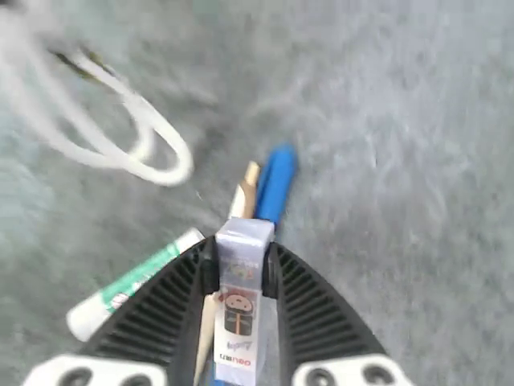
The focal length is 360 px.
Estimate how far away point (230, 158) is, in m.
0.211
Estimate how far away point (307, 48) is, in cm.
21.5
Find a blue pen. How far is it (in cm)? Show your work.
Location: (275, 183)
Edges: (259, 178), (290, 188)
Span in the image = sqrt((290 - 259)^2 + (188 - 178)^2) = 33 px
Actual span: about 1.9 cm
Distance from the camera = focal length * actual span / span in the image = 360 * 1.9 / 33 = 20.7 cm
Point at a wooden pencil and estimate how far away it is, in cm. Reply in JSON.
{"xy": [247, 179], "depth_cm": 20.7}
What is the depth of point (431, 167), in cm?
21.0
